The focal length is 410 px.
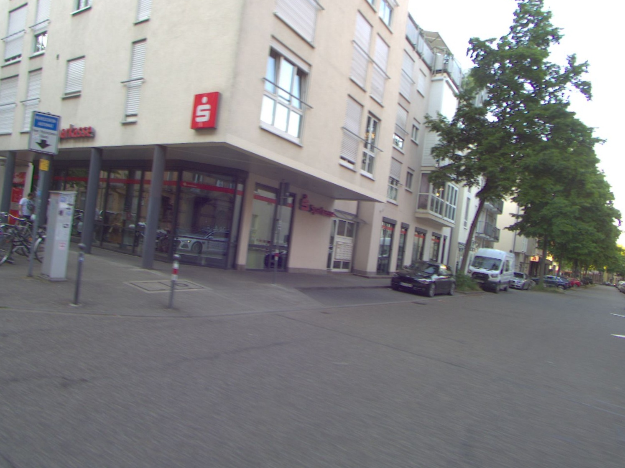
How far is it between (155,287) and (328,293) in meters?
5.73

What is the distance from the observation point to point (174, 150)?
11.6 metres

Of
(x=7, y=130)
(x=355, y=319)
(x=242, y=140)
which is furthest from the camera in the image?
(x=7, y=130)

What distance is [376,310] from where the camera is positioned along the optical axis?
1079 cm

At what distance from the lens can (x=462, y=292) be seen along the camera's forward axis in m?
21.2

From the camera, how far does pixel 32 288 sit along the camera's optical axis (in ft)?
23.4

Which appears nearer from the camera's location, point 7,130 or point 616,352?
point 616,352

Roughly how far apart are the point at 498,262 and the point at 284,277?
59.2 feet

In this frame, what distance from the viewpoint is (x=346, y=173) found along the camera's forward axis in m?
14.1

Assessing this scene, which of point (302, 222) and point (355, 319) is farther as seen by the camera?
point (302, 222)

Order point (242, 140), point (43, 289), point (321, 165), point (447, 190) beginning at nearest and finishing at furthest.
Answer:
point (43, 289)
point (242, 140)
point (321, 165)
point (447, 190)

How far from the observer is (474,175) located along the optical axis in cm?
2323

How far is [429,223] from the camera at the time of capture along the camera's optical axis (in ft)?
91.4

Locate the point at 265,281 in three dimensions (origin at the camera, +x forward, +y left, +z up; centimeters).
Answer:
(1216, 140, -136)

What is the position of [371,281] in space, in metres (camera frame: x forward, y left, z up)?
(18.40, -2.63, -2.03)

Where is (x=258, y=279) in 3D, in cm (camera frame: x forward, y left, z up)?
(1232, 163, -132)

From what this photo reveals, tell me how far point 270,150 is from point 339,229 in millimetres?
10961

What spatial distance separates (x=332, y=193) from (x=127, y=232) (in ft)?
28.4

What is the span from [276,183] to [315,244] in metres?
3.66

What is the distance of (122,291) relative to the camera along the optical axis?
7915mm

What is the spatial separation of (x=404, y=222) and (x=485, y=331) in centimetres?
1459

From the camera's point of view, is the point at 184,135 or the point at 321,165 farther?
the point at 321,165

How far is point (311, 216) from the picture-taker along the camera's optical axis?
17.0 metres
